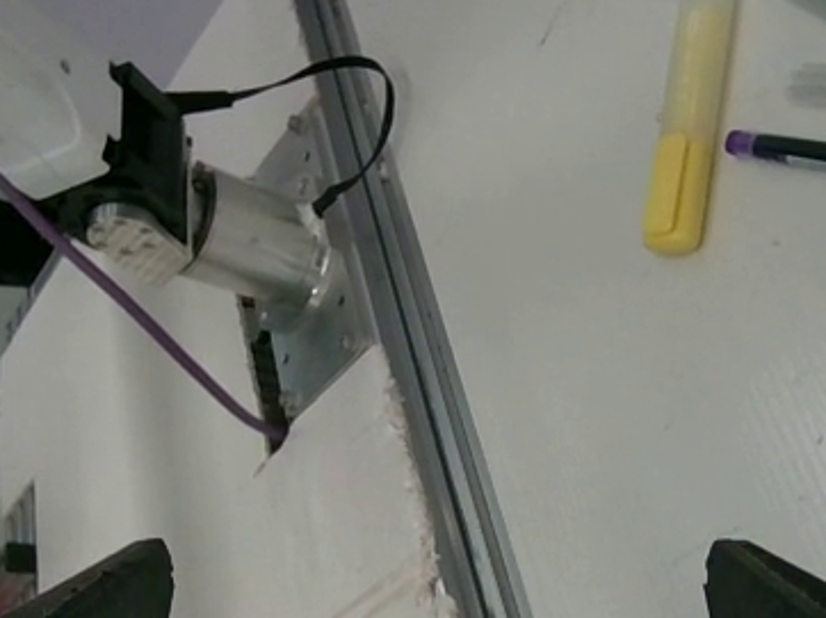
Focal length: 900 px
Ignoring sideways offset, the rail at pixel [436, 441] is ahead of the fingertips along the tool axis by 21.0 cm.
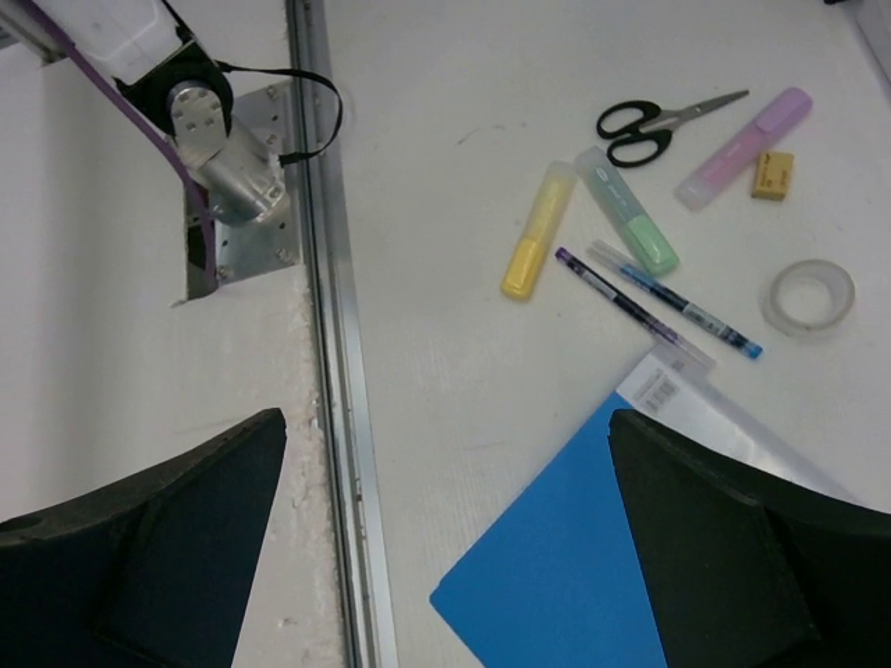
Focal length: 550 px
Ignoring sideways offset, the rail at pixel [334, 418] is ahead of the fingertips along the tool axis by 16.6 cm.
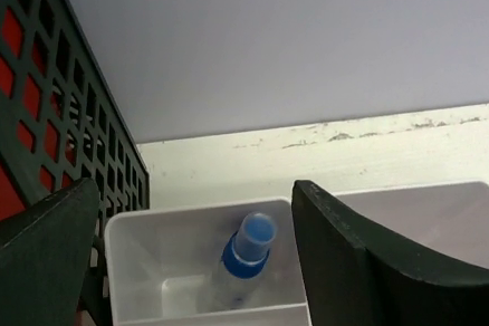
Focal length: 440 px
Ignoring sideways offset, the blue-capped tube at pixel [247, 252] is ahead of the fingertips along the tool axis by 1.4 cm.
